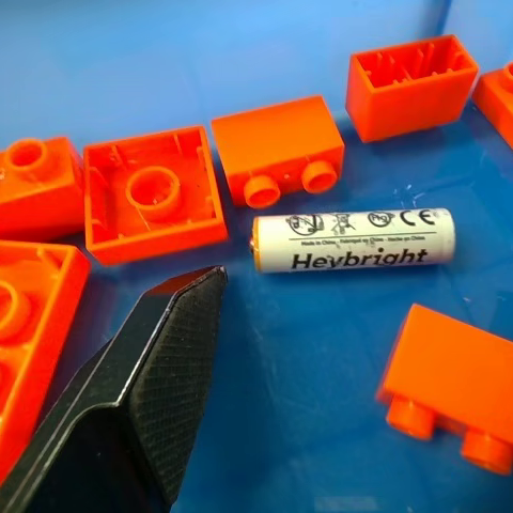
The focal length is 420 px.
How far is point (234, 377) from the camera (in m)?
0.098
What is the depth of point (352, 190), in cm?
12.4
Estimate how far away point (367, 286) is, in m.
0.111
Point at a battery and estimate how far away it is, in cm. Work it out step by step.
Pixel: (294, 243)
Edge pixels: (251, 245), (454, 235)
Apparent size = √((454 − 251)² + (245 − 235)²) = 203 px
Physical size ≈ 5.0 cm
Distance = focal length × physical size / apparent size = 420 × 5.0 / 203 = 10.3 cm
